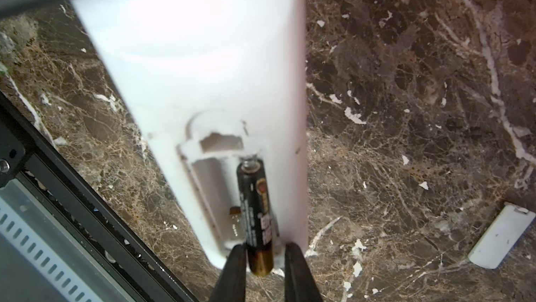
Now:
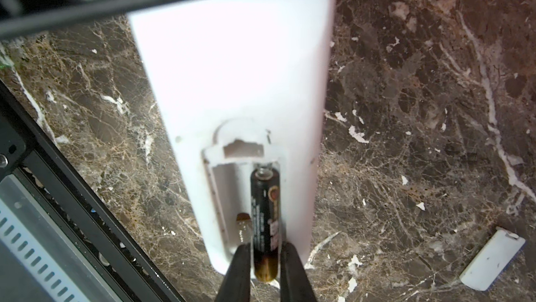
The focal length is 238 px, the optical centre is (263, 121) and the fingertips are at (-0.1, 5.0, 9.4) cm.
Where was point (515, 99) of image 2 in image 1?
[519, 67]
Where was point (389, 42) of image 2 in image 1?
[382, 17]
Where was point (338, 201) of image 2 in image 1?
[338, 186]
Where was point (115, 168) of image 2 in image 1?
[113, 166]
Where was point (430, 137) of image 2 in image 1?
[430, 113]
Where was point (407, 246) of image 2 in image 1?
[412, 227]
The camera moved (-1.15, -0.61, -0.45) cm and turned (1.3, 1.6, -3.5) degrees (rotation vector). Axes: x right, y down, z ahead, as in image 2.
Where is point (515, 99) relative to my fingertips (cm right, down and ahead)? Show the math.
Same point in image 1: (519, 67)
Lens distortion: small, but non-square pixels can throw off triangulation
Depth ≈ 19.7 cm
Right of the camera = (x - centre x) * depth / focal length = (515 - 263) * 19.7 / 238 = 20.9 cm
Down from the camera = (y - centre y) * depth / focal length = (99 - 121) * 19.7 / 238 = -1.8 cm
From the fingertips = (right, down, depth) - fingertips = (20.9, -1.8, 19.7) - (-0.1, 5.0, 9.4) = (21.0, -6.8, 10.3) cm
Between the fingers? no
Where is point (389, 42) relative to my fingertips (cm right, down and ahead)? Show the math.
Same point in image 1: (382, 17)
Lens distortion: small, but non-square pixels can throw off triangulation
Depth ≈ 20.0 cm
Right of the camera ≈ 10.7 cm
Down from the camera ≈ -6.2 cm
From the fingertips = (right, down, depth) - fingertips = (10.7, -6.2, 20.0) - (-0.1, 5.0, 9.4) = (10.8, -11.2, 10.6) cm
Between the fingers? no
